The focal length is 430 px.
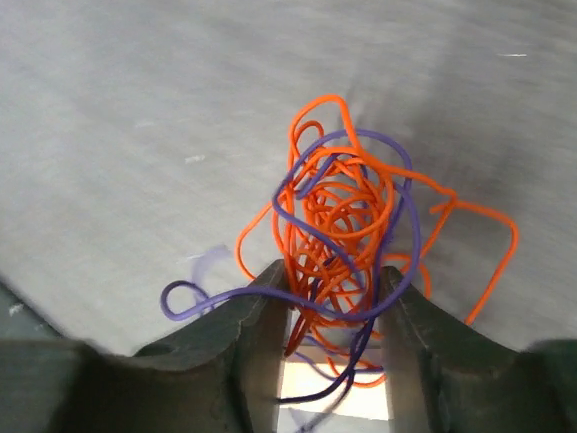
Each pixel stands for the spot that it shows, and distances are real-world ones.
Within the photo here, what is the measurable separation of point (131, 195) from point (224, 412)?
0.19 metres

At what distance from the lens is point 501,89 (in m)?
0.13

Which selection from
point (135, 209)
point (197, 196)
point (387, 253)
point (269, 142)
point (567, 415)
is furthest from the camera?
point (135, 209)

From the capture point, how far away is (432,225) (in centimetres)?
15.3

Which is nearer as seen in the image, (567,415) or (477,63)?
(567,415)

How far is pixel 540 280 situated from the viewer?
13.6cm

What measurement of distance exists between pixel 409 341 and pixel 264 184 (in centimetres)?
12.2

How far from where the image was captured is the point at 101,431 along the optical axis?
0.133ft

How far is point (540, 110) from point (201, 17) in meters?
0.14

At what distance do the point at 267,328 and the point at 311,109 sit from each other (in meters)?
0.10

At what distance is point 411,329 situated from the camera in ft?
0.28

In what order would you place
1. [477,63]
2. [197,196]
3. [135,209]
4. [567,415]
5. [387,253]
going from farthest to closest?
[135,209] → [197,196] → [387,253] → [477,63] → [567,415]

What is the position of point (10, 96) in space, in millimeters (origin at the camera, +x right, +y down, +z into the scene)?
(-163, -71, 277)

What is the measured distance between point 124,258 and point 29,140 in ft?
0.31

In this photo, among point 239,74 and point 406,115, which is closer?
point 406,115

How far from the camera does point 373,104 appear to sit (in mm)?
154

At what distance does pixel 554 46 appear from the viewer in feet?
0.39

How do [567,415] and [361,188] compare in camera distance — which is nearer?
[567,415]

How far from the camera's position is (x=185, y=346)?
0.253ft

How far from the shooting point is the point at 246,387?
0.08 meters

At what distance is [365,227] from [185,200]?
0.365 feet

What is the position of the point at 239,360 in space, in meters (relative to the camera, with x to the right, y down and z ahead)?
(-0.008, 0.025, 0.075)

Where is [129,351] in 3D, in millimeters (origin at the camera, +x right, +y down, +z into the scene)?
(-98, 85, 283)
